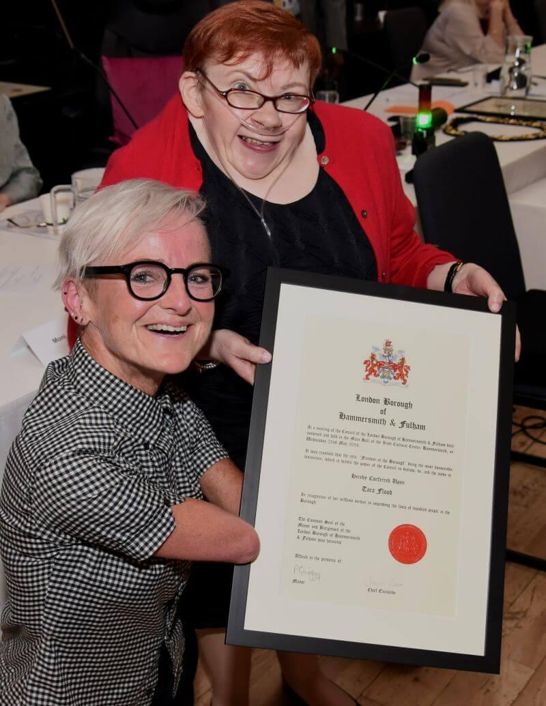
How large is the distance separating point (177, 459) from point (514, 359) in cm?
59

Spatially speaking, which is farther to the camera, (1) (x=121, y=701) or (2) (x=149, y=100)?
(2) (x=149, y=100)

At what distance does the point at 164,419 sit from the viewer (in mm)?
1332

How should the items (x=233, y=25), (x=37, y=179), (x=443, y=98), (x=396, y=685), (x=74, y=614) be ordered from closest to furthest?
(x=74, y=614)
(x=233, y=25)
(x=396, y=685)
(x=37, y=179)
(x=443, y=98)

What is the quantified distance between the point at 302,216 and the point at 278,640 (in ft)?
2.61

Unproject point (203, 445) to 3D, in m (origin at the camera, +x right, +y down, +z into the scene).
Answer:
(-0.12, 0.16, 1.44)

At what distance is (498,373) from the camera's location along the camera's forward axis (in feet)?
4.40

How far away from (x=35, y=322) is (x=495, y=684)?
1517 millimetres

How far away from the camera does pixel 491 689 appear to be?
2115 mm

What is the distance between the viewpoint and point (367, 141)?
1716mm

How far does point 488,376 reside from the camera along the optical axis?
4.39ft

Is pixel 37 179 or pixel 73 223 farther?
pixel 37 179

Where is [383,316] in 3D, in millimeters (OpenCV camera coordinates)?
(180, -59, 1329)

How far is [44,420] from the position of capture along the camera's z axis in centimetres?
118

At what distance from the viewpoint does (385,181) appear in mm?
1727

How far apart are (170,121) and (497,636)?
1113 mm

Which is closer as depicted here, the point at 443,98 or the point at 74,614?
the point at 74,614

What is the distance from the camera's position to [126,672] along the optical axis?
131 cm

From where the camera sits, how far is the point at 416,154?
10.4 ft

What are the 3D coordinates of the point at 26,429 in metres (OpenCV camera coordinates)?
(-0.36, 0.11, 1.18)

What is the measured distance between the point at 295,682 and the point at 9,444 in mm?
929

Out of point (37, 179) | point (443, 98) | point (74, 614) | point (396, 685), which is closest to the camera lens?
point (74, 614)

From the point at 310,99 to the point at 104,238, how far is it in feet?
1.78
